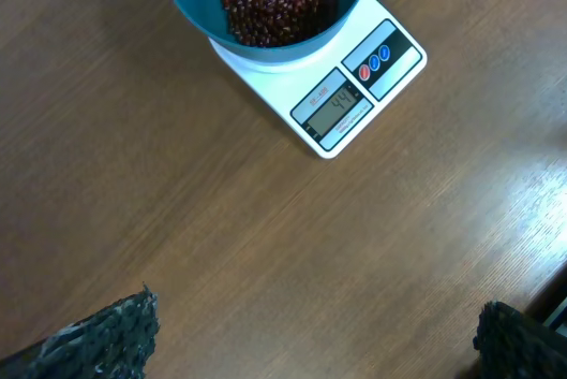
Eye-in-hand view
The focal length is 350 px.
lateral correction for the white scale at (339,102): right
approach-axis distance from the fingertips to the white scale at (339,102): 28.3 centimetres
